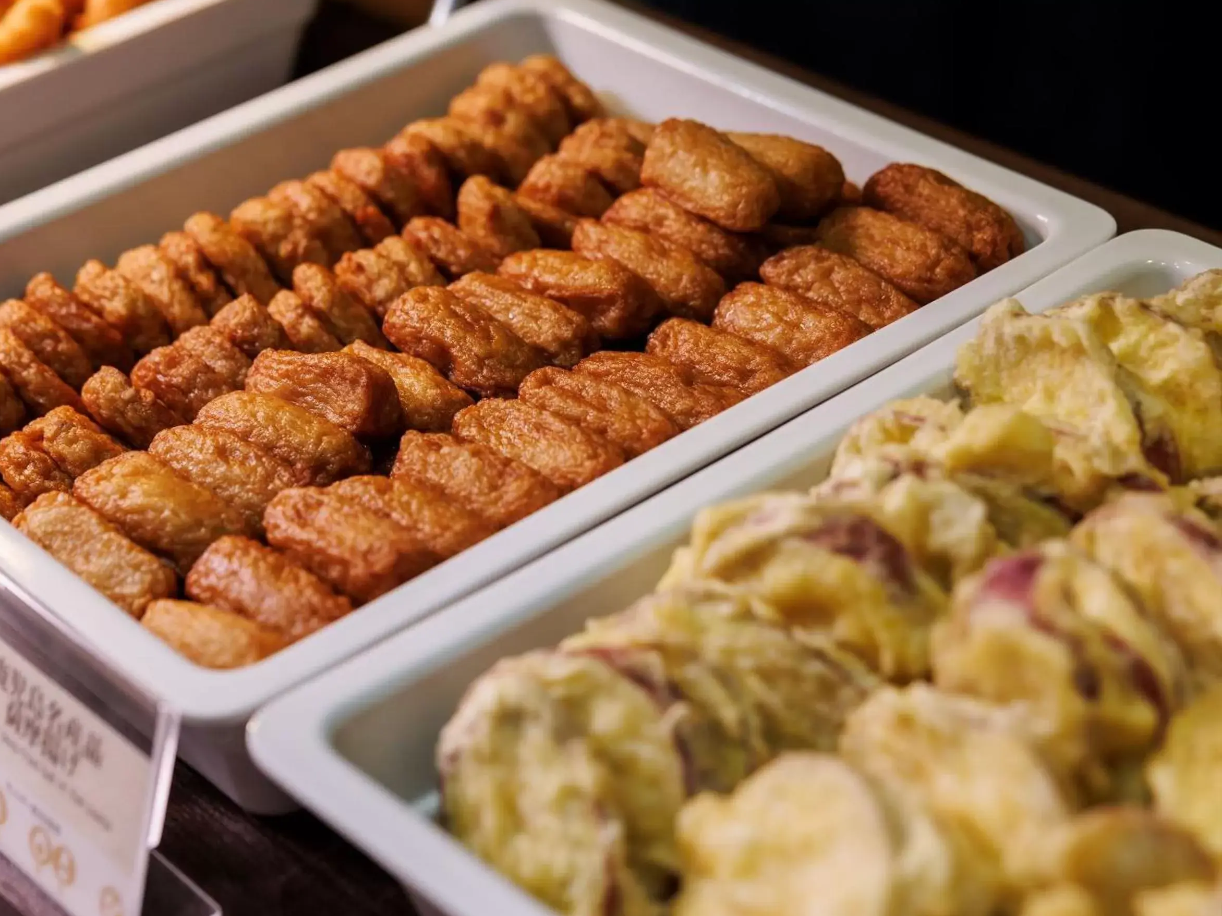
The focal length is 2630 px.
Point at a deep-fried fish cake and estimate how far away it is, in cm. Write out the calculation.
Location: (157, 505)
Opposite edges: (82, 474), (244, 531)
Apparent size = √((244 - 82)² + (531 - 474)²) = 172 px
Real size ≈ 5.8 cm
Distance from the camera = focal length × real size / apparent size = 2630 × 5.8 / 172 = 88.7 cm
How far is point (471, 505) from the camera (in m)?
0.883
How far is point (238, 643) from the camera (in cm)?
81.9
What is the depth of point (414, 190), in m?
1.079
